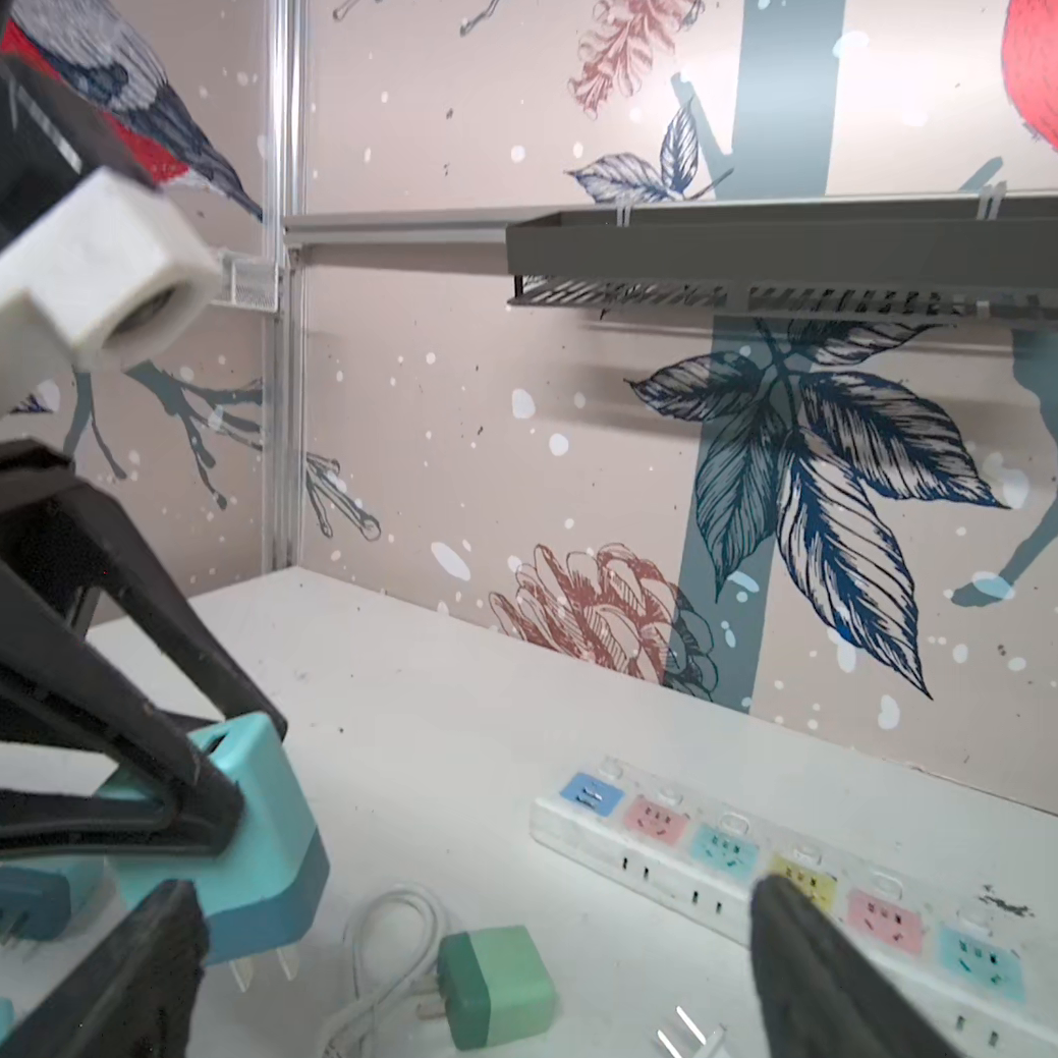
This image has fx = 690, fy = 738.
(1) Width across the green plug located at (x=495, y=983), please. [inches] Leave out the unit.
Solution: 1.9
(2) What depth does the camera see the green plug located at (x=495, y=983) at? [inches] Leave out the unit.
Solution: 12.4
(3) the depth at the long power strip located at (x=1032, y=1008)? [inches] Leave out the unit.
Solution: 12.6
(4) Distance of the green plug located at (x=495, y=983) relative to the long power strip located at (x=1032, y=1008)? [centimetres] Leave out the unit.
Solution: 25.2
